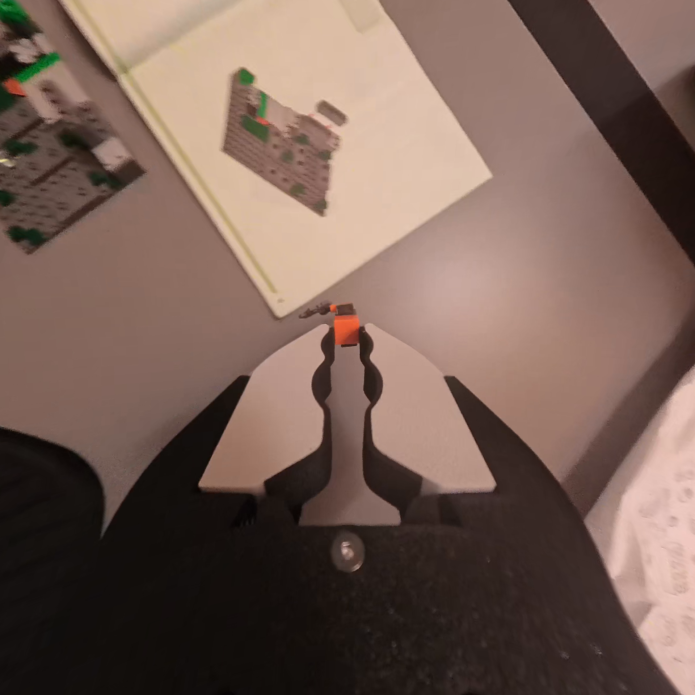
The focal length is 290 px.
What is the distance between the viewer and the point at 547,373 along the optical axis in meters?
0.203

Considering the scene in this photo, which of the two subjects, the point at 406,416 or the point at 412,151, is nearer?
the point at 406,416

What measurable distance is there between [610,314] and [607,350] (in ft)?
0.083

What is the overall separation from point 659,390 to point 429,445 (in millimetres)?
237

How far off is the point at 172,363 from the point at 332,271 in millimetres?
127

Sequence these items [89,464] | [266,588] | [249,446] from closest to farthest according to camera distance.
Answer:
[266,588], [249,446], [89,464]

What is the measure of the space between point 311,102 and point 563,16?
0.190m

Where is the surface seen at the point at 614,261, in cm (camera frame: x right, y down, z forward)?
(18.8, -6.1, 20.5)

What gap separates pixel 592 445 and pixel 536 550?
20.4 centimetres

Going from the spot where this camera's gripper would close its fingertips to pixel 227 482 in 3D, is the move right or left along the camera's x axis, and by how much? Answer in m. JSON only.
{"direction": "left", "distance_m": 0.027}

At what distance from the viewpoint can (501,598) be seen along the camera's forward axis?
1.74 inches

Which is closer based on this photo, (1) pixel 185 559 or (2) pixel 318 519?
(1) pixel 185 559

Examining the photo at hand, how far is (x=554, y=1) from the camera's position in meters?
0.206

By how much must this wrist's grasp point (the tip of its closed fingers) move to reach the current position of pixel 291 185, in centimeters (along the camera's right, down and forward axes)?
(-3.9, -10.3, 5.6)

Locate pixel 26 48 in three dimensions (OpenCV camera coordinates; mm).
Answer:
(-213, -199, 194)

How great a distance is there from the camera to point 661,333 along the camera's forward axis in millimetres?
204

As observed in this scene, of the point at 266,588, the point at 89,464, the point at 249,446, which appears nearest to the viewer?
the point at 266,588

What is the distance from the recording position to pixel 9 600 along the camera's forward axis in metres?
0.176

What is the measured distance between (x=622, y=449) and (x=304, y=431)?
244 mm

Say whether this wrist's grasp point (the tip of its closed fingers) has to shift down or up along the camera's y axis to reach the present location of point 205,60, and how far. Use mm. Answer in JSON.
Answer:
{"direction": "up", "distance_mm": 187}

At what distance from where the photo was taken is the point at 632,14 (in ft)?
0.679

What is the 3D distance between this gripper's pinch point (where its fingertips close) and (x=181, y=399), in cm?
13.3

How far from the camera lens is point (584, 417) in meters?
0.203

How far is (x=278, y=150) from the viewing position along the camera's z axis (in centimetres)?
20.0

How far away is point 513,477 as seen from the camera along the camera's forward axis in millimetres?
65

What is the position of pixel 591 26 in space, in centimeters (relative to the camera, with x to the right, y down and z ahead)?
(17.3, -22.7, 20.7)
